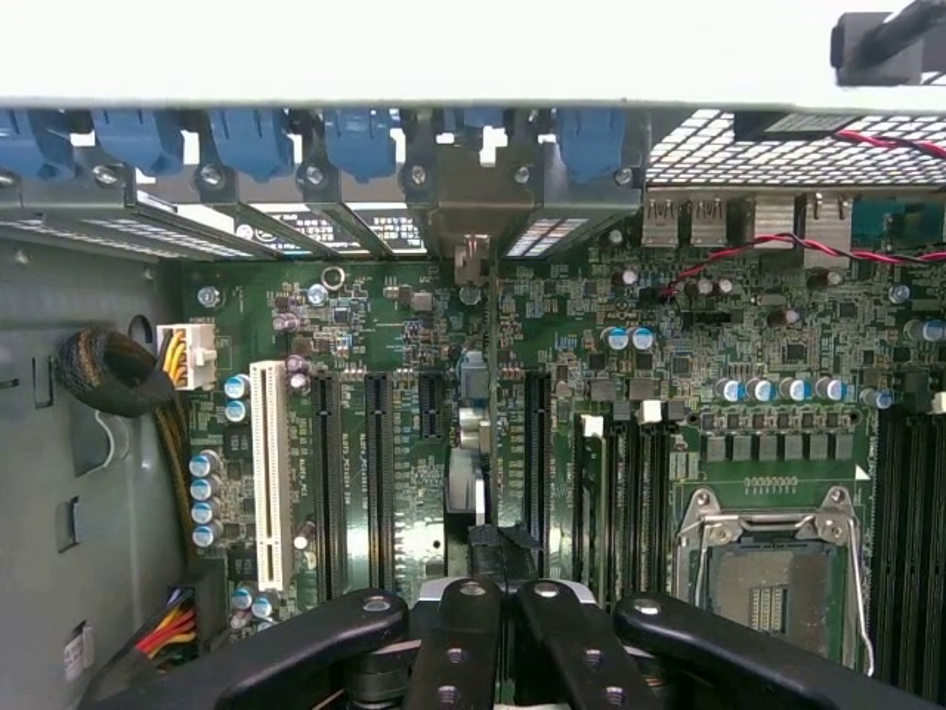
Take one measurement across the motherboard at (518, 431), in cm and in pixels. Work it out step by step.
Actual size ≈ 27.7 cm
Edges: (191, 414), (889, 452)
Apparent size = √((889 − 191)² + (452 − 414)²) = 699 px
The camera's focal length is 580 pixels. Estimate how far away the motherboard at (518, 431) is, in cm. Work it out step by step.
Depth = focal length × actual size ÷ apparent size = 580 × 27.7 ÷ 699 = 23.0 cm
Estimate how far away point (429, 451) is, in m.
0.229
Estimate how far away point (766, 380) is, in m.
0.222
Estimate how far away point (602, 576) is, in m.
0.232
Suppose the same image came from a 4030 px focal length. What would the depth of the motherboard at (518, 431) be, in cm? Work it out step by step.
Depth = focal length × actual size ÷ apparent size = 4030 × 27.7 ÷ 699 = 159.7 cm
